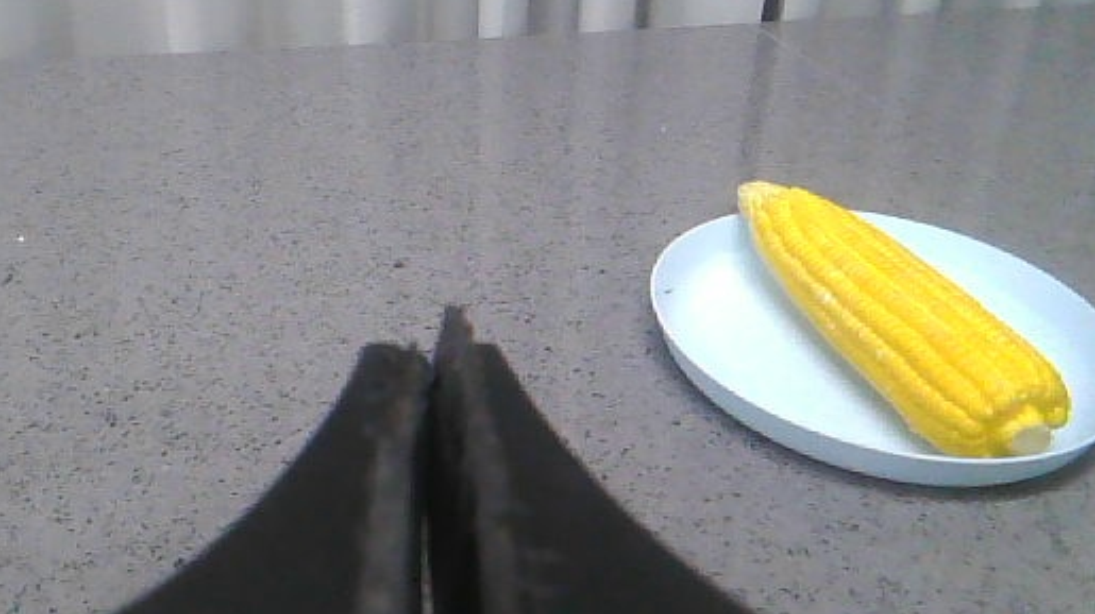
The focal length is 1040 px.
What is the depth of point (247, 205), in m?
0.558
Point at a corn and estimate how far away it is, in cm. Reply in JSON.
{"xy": [970, 385], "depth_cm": 36.9}
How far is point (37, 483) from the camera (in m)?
0.367
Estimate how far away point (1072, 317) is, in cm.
43.9
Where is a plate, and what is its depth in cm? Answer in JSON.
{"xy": [738, 338], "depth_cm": 44.3}
